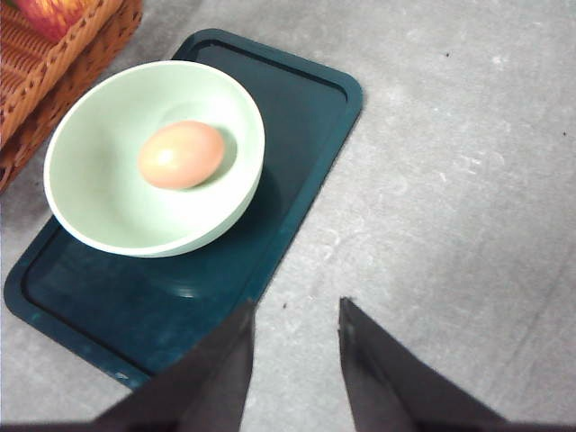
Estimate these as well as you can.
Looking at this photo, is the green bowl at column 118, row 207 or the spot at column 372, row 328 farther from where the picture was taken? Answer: The green bowl at column 118, row 207.
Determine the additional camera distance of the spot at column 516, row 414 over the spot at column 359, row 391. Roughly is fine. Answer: My estimate is 14 centimeters.
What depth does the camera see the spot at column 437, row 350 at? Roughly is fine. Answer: Depth: 25 centimeters.
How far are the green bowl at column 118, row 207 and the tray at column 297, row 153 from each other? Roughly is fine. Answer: Just about 13 centimeters.
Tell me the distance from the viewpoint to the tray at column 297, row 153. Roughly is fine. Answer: About 31 centimeters.
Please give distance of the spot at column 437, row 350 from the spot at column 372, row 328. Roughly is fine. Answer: That's roughly 17 centimeters.
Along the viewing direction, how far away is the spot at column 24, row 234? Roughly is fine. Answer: It's about 30 centimeters away.
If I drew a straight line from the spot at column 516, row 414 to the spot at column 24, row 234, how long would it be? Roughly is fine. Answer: roughly 35 centimeters
